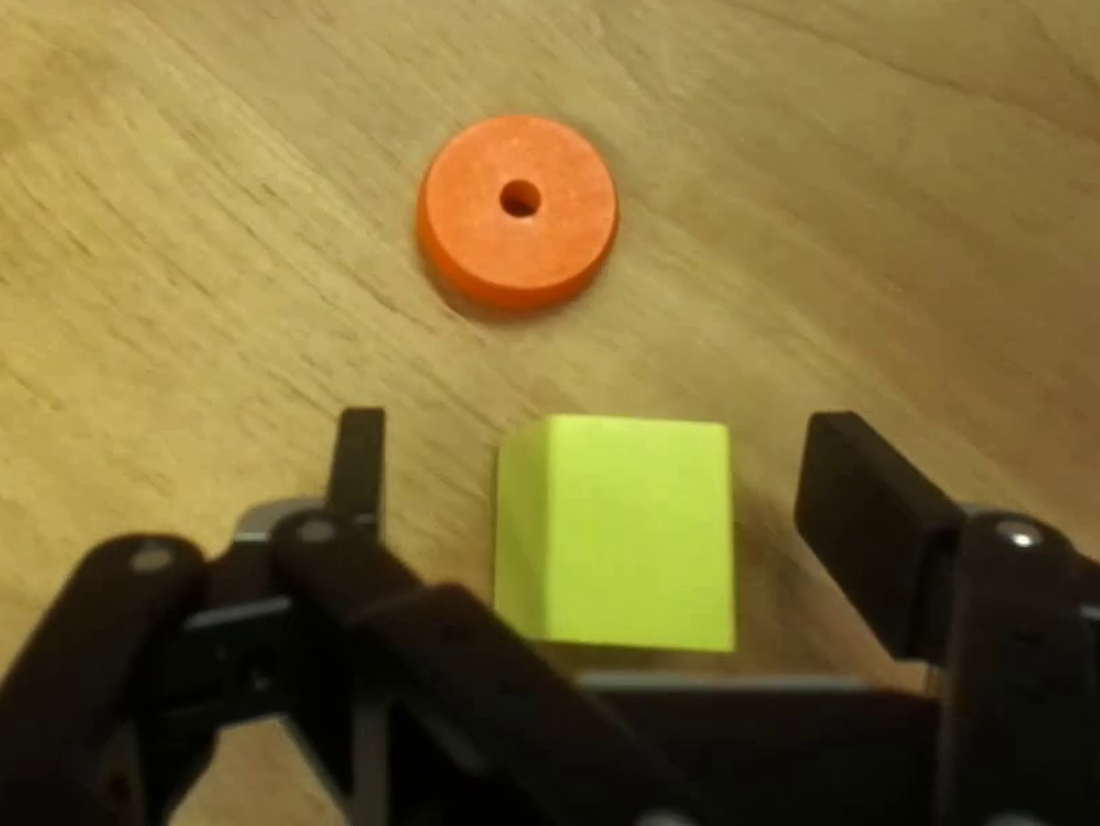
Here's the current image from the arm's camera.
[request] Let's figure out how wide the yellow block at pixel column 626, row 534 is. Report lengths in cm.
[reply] Approximately 4.0 centimeters.
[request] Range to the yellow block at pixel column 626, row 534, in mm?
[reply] Approximately 150 millimeters.
